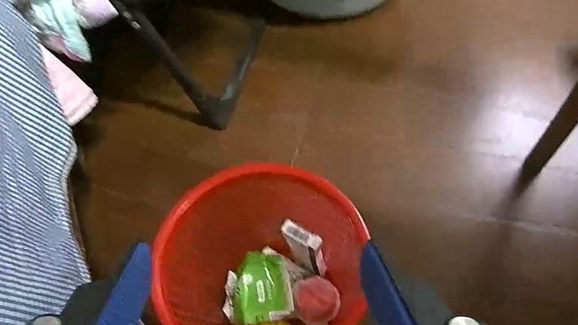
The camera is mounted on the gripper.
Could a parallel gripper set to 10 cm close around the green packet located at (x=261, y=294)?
Yes
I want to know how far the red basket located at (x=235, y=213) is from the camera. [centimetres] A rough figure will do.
45 cm
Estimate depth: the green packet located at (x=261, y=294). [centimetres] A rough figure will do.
44 cm
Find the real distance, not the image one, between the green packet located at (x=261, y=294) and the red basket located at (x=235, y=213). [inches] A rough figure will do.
4 in
